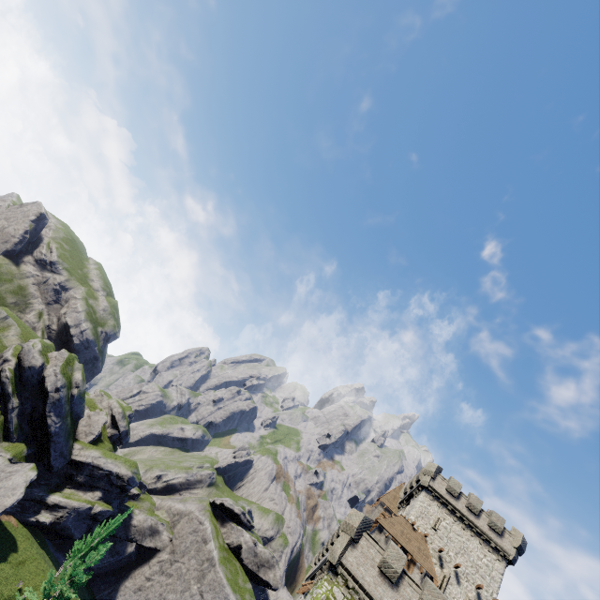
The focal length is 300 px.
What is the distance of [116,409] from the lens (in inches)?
2233

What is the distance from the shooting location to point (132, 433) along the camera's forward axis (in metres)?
79.1

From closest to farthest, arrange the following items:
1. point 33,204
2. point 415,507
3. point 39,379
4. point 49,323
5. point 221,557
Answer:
point 415,507 < point 39,379 < point 221,557 < point 49,323 < point 33,204

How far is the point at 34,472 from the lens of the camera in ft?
124

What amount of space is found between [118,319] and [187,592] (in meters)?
60.2

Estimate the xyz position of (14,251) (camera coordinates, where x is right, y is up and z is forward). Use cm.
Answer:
(-5947, 1006, 6250)

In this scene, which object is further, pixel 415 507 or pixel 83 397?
pixel 83 397

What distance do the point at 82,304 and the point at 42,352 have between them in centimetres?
2581

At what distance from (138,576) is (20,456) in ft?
94.6

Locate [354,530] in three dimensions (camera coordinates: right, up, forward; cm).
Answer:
(412, -1729, 2253)

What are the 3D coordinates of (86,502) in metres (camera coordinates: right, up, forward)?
(-31.30, -29.65, 44.03)

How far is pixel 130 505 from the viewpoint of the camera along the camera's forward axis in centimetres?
5309

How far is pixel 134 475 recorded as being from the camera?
4869 cm

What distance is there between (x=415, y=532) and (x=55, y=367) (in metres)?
52.1

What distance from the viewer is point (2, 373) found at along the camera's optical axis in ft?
135

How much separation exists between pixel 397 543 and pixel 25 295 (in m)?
77.8

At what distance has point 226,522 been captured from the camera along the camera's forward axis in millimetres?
58312

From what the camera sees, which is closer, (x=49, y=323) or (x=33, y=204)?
(x=49, y=323)

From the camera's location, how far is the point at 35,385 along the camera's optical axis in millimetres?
43000

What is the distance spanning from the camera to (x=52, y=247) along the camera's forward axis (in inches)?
2719

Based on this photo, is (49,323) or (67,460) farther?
(49,323)

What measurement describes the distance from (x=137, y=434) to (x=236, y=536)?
39.9 m

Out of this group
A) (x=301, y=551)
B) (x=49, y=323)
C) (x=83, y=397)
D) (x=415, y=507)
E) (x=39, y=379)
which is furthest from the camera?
(x=301, y=551)
